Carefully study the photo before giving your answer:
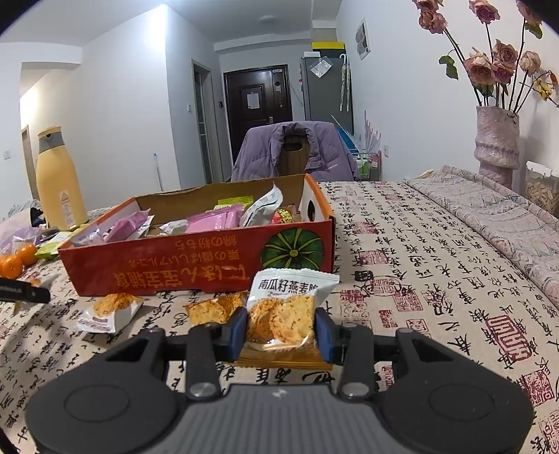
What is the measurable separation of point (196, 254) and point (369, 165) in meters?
1.908

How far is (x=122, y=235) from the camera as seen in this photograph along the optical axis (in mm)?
274

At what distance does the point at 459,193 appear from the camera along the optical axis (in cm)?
48.9

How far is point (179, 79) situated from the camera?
2444 millimetres

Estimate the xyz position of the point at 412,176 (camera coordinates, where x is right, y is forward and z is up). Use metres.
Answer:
(0.760, 1.317, 0.435)

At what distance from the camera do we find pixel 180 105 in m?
2.571

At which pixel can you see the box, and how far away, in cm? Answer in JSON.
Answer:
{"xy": [175, 269], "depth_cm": 24.3}

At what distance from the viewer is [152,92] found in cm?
219.3

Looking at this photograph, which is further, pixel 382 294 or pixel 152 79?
pixel 152 79

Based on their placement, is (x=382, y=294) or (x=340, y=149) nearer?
(x=382, y=294)

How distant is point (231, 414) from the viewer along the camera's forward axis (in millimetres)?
48

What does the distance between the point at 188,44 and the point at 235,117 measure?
1.849 meters

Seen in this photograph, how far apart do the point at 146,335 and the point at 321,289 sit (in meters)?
0.097

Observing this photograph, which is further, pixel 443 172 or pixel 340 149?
pixel 340 149

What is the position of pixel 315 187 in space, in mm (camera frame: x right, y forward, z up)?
(46, 332, 86)

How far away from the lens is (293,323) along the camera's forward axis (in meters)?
0.127

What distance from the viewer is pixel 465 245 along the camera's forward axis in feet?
0.984

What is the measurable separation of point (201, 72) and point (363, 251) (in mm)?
4207
